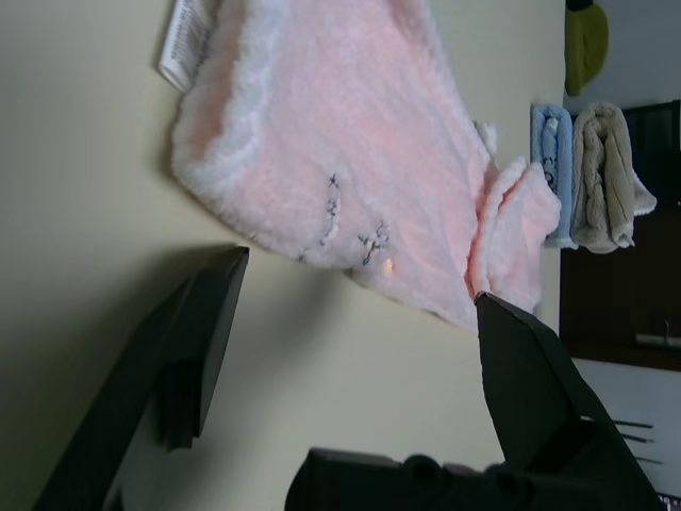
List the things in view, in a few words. Pink cloth, white tag, blue cloth, beige cloth, yellow-green item, black gripper jaws, pale table
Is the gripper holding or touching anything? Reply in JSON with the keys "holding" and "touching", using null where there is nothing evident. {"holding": null, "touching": null}
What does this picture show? A gripper's black jaws are open over a pale surface where a fluffy pink cloth lies, with blue and beige folded cloths in the background.
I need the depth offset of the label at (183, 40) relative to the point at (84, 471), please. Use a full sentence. Along the depth axis, the label at (183, 40) lies beyond the point at (84, 471) by 5.2 cm.
